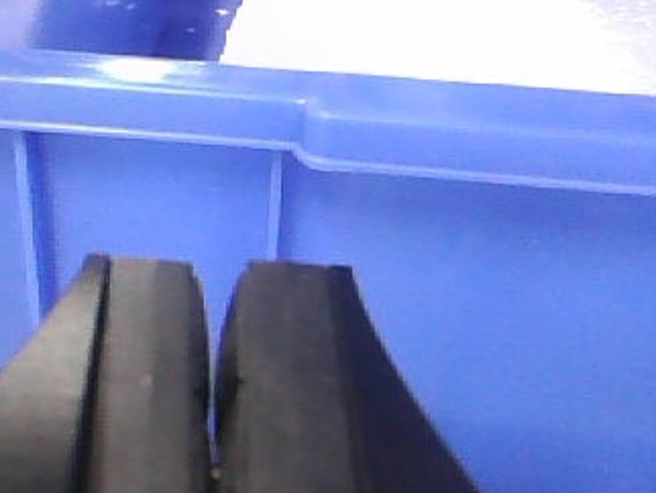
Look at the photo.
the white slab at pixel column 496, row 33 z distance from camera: 495 mm
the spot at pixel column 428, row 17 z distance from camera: 506 mm
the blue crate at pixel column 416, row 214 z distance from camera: 269 mm
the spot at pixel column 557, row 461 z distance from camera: 325 mm
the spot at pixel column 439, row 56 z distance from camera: 471 mm
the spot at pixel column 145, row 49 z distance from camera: 560 mm
